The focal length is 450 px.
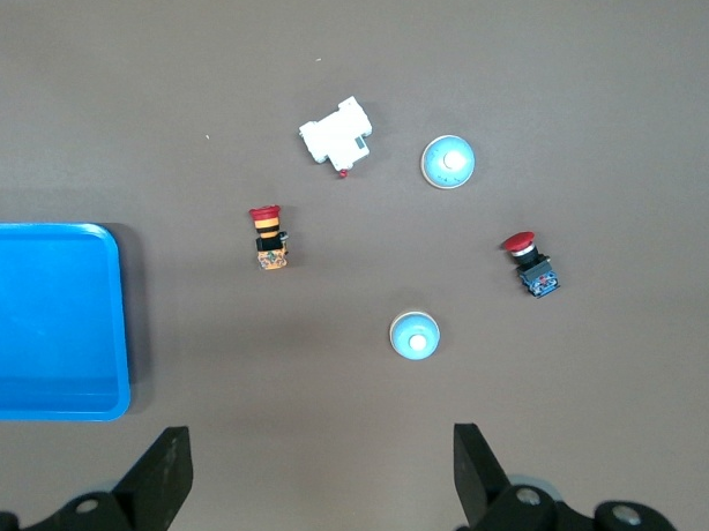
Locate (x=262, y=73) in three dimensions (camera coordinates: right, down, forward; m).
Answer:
(-0.112, -0.234, 0.544)

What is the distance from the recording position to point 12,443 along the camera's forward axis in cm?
62.7

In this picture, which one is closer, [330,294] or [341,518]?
[330,294]

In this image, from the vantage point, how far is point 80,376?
1.992 ft

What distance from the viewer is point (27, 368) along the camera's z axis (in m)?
0.608

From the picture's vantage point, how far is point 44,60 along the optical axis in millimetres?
548

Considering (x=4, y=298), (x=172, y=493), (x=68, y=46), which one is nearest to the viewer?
(x=172, y=493)

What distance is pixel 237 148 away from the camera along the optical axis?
55.8cm

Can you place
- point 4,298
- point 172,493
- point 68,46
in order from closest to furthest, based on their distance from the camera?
point 172,493
point 68,46
point 4,298

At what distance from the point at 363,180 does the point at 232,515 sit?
20.07 inches

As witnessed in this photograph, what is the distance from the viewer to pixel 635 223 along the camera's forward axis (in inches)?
22.02

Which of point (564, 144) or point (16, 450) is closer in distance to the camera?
point (564, 144)

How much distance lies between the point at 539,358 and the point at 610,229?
0.615 feet

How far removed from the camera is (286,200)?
1.858 ft

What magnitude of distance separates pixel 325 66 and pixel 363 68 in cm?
4.6

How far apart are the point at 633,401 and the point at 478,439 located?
0.585m

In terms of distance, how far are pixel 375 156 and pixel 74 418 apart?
0.525 metres

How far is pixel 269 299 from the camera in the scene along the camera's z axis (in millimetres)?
586

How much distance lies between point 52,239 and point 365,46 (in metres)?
0.470

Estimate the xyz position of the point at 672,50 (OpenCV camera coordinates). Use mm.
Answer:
(375, -254, 528)

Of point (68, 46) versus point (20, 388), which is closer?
point (68, 46)

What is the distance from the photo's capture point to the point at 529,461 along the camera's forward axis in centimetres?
61.2

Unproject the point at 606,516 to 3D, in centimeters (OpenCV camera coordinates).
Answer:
(5.5, 5.4, 9.5)
